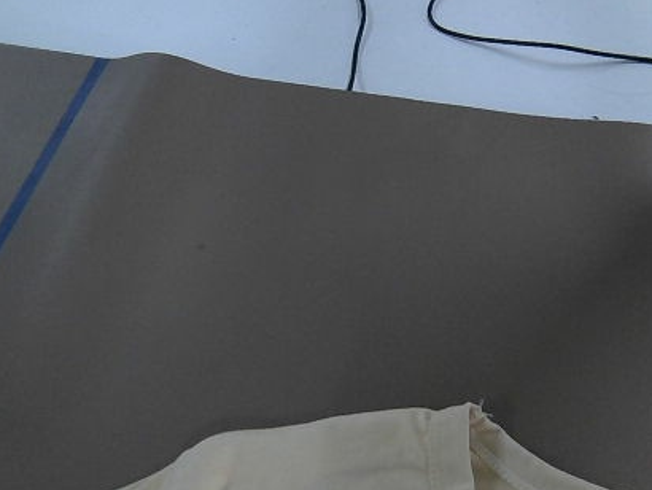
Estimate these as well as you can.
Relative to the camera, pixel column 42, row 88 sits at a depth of 483 mm.
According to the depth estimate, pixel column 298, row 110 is 432 mm from the camera.
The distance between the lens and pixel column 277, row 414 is 344 mm.
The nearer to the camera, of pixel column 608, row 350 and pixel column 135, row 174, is pixel column 608, row 350.
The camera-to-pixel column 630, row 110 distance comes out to 517 mm.
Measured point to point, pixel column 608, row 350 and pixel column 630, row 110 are 256 mm apart.
